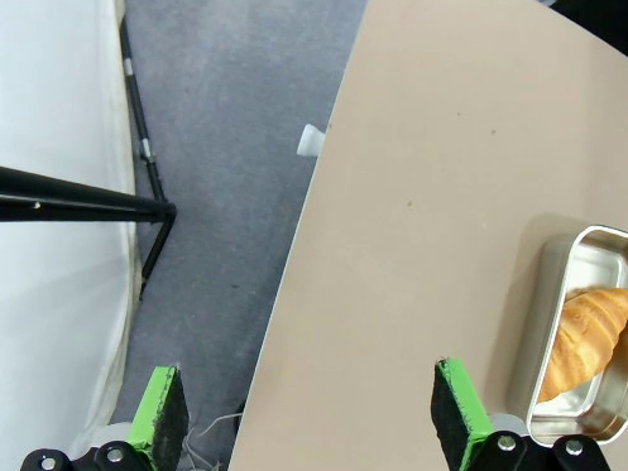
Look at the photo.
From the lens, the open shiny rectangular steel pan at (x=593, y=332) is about 31.9 cm away.
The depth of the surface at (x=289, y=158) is 119.0 cm.
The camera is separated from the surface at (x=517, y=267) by 35.8 cm.
